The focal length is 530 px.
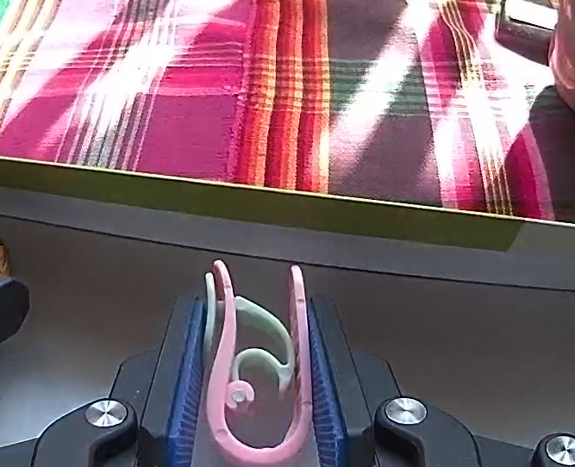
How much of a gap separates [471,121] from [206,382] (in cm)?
12.8

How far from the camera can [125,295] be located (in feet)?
0.496

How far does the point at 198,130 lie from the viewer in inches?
7.20

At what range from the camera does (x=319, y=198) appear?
0.125 m

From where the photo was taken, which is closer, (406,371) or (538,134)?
(406,371)

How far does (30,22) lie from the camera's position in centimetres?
22.2

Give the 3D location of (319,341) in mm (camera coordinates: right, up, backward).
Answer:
(7, -22, -108)

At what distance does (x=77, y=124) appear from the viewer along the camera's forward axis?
0.186 m

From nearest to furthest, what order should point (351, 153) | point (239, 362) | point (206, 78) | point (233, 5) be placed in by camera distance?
1. point (239, 362)
2. point (351, 153)
3. point (206, 78)
4. point (233, 5)

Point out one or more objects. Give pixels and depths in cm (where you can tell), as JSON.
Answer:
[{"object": "box", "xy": [253, 217], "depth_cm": 13.6}, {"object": "pink clip", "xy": [244, 428]}]

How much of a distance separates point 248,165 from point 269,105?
2.8 centimetres

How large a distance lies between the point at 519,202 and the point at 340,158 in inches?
2.45

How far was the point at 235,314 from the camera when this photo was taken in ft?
0.409

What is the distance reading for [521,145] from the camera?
0.175 meters

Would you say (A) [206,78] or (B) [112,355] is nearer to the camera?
(B) [112,355]

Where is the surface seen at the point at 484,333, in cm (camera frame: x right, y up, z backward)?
(5.6, -2.9, -14.1)

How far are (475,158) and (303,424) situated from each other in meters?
0.109

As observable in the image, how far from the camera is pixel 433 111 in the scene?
0.602ft
